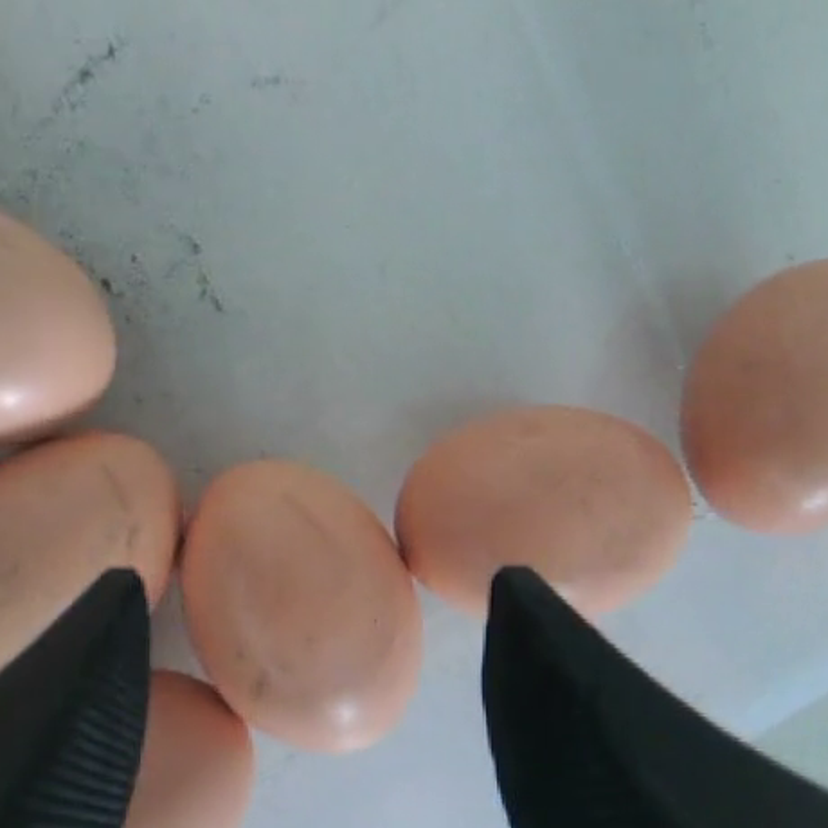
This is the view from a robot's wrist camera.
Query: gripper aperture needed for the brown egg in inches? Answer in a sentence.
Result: That'd be about 1.7in.
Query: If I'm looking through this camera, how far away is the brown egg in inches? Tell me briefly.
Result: About 6.2in from the camera.
